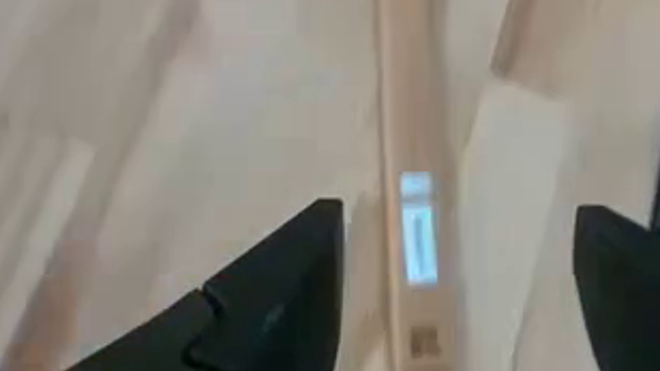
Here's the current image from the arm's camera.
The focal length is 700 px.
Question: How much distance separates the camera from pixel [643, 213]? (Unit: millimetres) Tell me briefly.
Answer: The camera sees pixel [643, 213] at a depth of 318 millimetres.

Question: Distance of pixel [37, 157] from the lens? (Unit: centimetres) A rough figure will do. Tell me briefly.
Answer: In camera coordinates, pixel [37, 157] has a depth of 25 centimetres.

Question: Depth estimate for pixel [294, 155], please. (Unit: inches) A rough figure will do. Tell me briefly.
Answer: From the viewpoint of this photo, pixel [294, 155] is 11 inches away.

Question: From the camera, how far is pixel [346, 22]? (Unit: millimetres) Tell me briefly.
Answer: In camera coordinates, pixel [346, 22] has a depth of 288 millimetres.

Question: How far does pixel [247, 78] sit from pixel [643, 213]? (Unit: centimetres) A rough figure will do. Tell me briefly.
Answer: The distance from pixel [643, 213] to pixel [247, 78] is 19 centimetres.

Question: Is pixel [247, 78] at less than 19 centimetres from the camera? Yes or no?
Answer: No.

